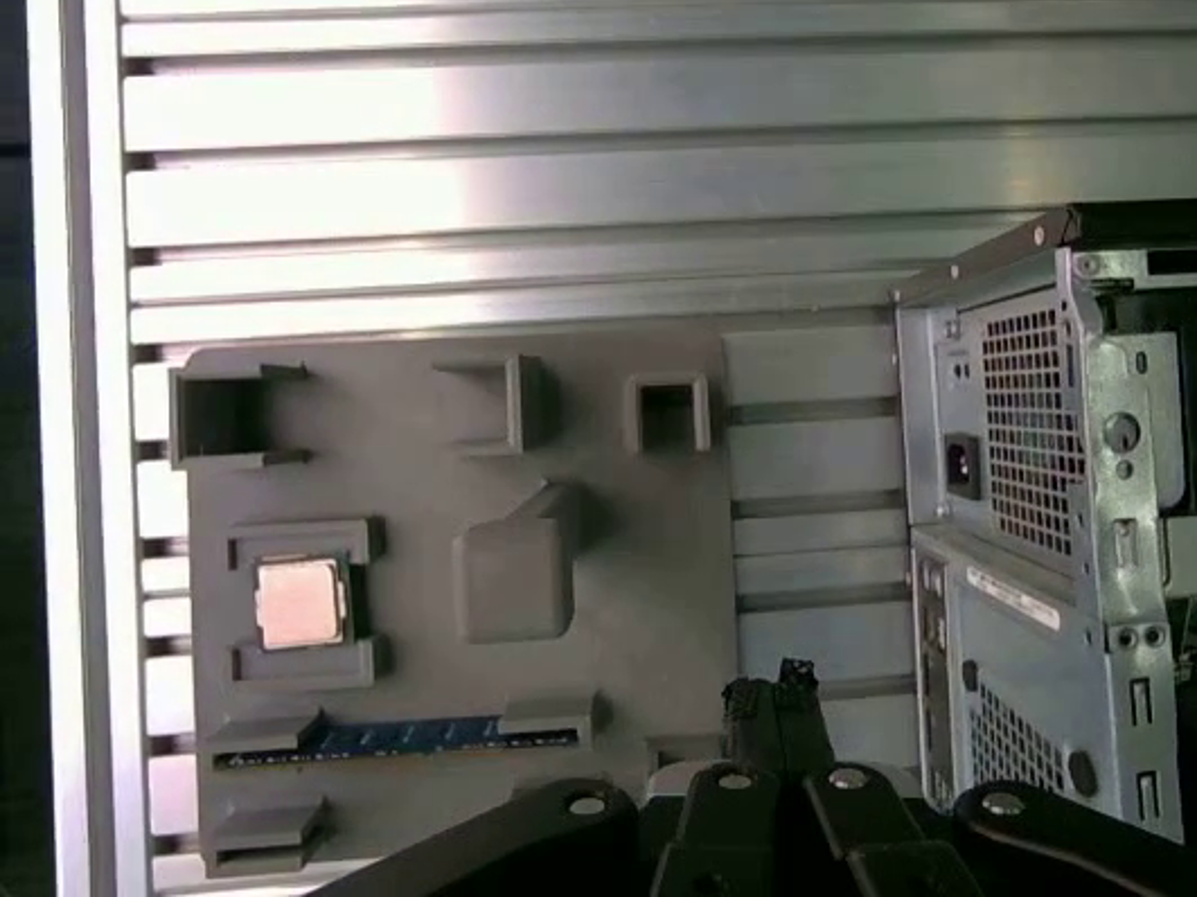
<question>i wonder if the cpu near (300, 605) is wider than 6.3 cm</question>
<answer>no</answer>
<question>what's the real distance the cpu near (300, 605) to the memory stick near (409, 735)
Give it in centimetres.</question>
<answer>6.7</answer>
